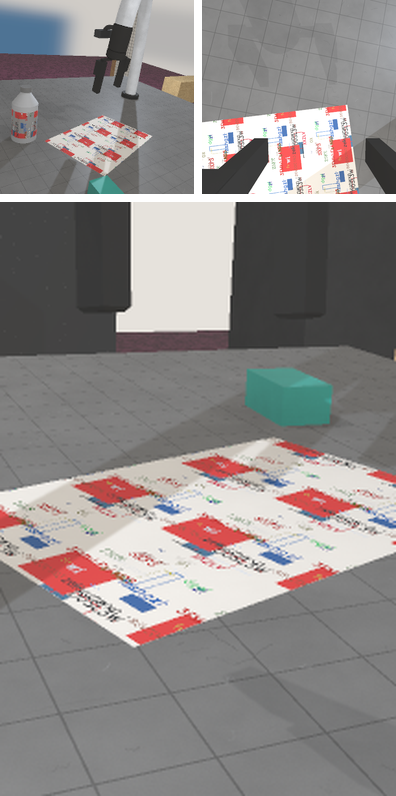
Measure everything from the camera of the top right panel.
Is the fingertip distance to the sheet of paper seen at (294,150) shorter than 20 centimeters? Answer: yes
